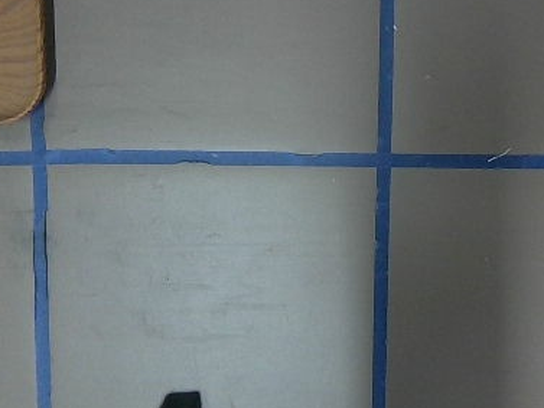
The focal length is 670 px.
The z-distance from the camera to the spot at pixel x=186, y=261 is 48.8 cm.
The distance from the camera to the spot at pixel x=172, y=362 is 50.0 cm.
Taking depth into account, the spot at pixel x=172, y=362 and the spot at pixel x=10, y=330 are 11.7 cm apart.
